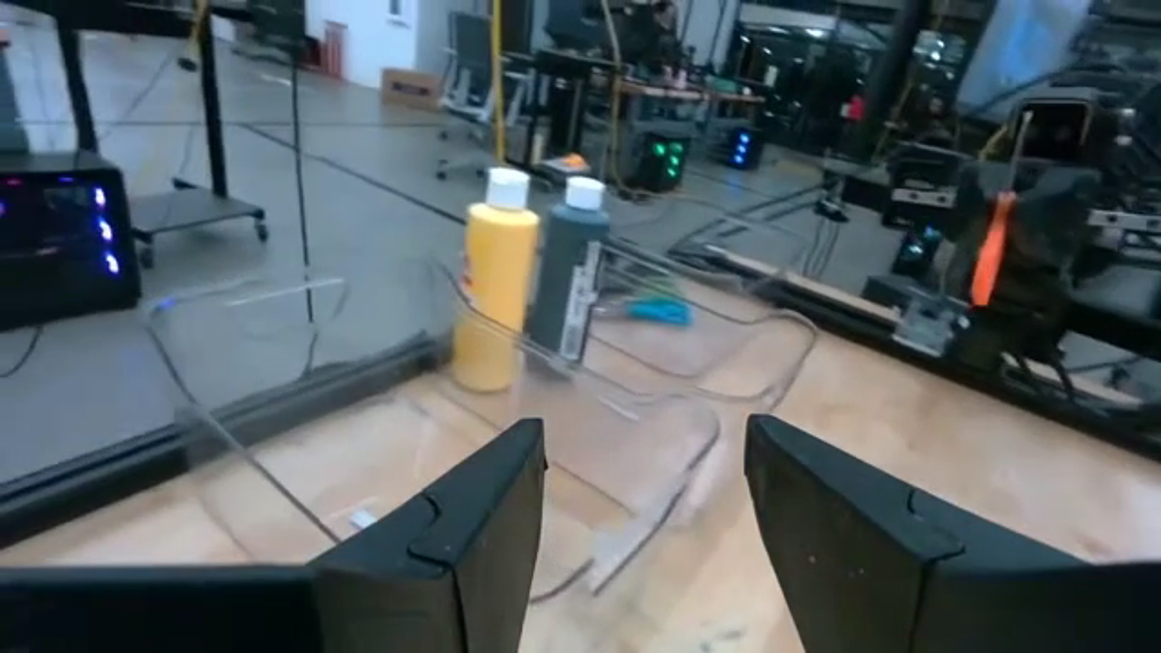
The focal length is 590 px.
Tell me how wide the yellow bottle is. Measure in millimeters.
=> The yellow bottle has a width of 48 millimetres.
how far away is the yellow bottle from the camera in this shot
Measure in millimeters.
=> Along the camera's viewing axis, the yellow bottle is 399 millimetres out.
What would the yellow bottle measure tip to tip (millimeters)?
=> The actual length of the yellow bottle is close to 167 millimetres.
